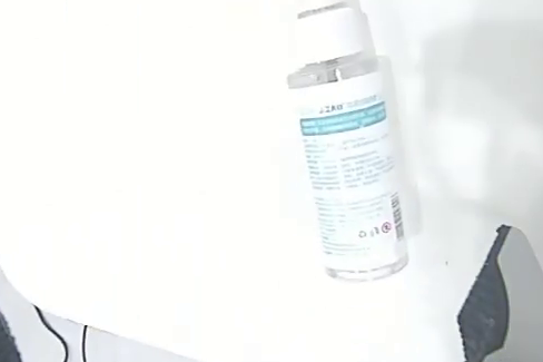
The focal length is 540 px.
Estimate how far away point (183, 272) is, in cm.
30.6
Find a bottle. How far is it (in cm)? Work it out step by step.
Pixel: (339, 104)
Edge pixels: (300, 123), (386, 106)
Apparent size = sqrt((386 - 300)^2 + (123 - 106)^2) = 88 px
Physical size ≈ 3.6 cm
Distance = focal length * physical size / apparent size = 540 * 3.6 / 88 = 22.1 cm
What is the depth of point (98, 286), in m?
0.33
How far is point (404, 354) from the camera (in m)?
0.28
